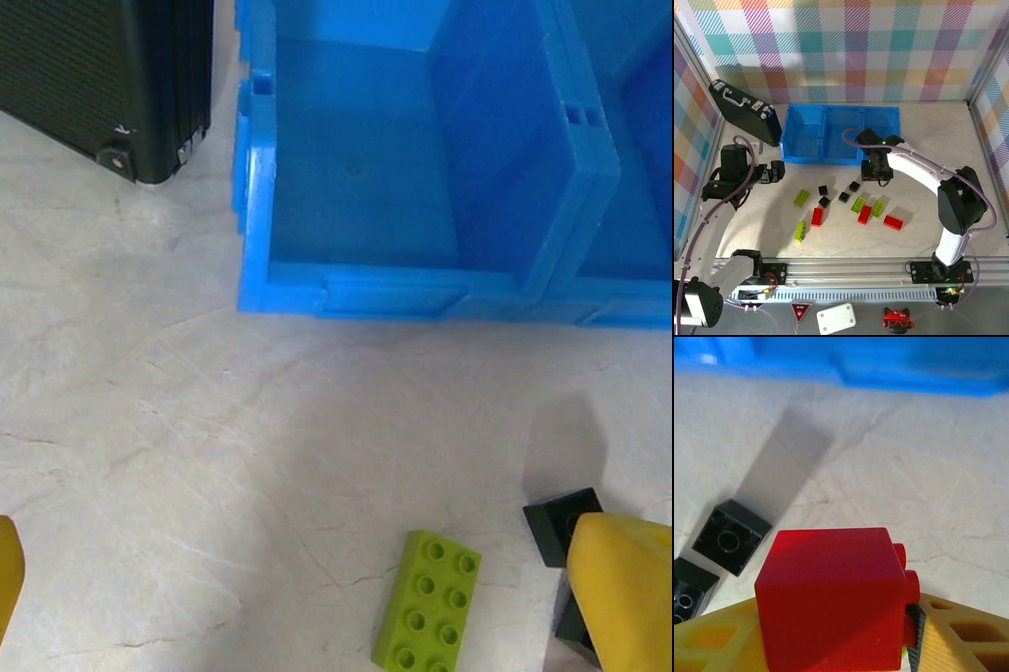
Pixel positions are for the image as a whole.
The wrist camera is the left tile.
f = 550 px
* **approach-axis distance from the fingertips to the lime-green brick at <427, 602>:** 4 inches
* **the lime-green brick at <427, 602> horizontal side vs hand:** right
